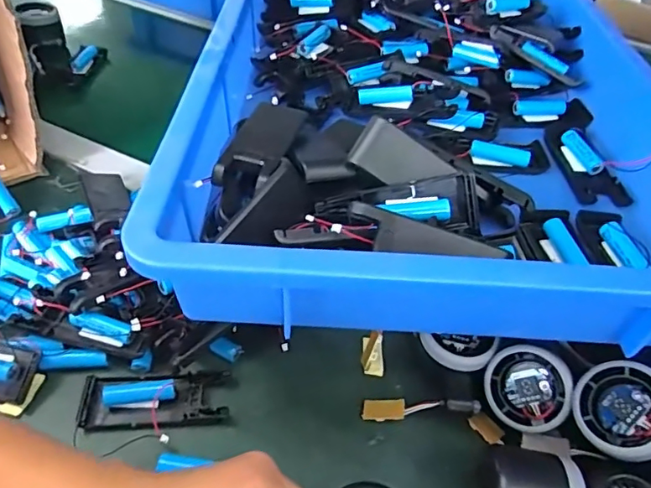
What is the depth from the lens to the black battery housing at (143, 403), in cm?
37.4
